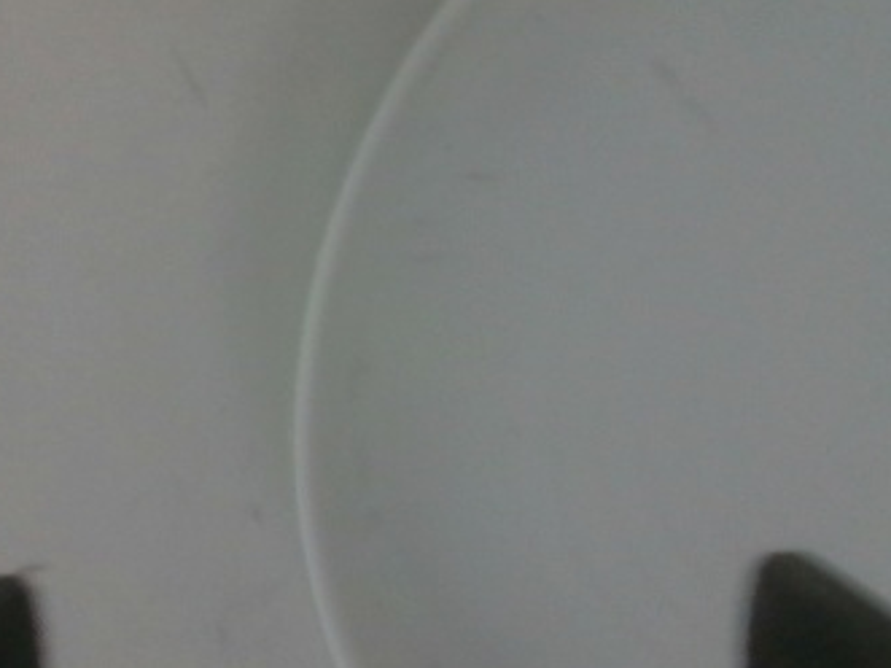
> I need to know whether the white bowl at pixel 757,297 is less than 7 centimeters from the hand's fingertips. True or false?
False.
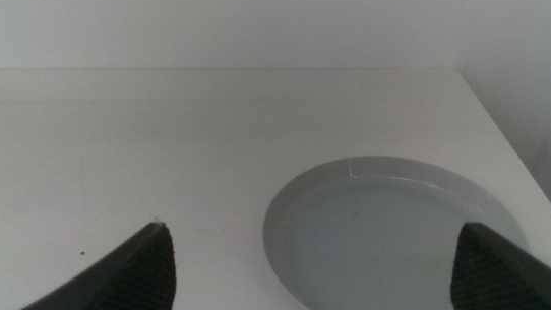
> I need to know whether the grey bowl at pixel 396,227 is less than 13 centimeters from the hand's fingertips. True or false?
False.
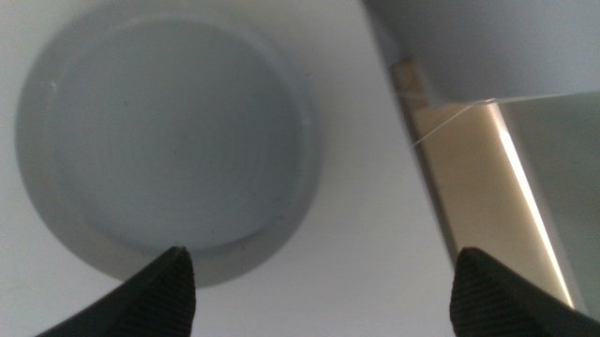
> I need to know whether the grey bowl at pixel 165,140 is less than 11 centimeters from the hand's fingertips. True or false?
False.
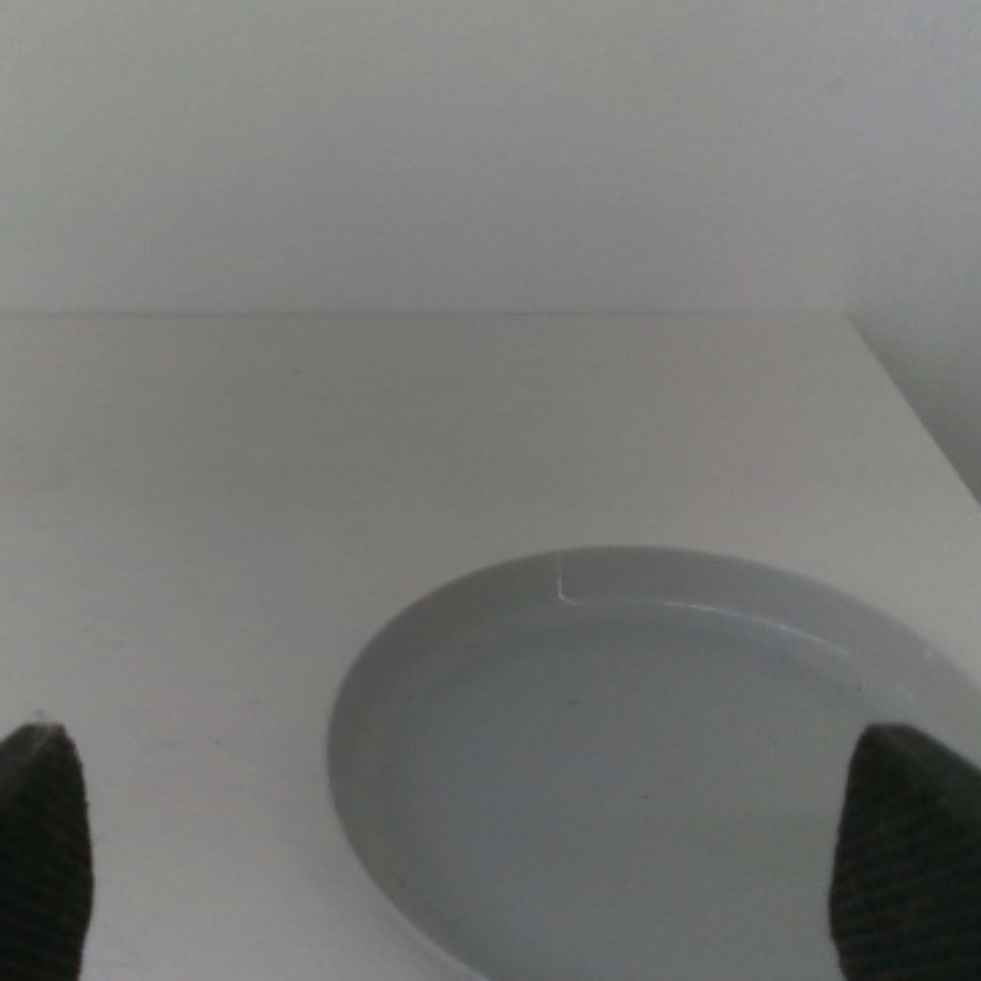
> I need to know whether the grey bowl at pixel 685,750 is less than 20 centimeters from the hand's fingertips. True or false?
False.
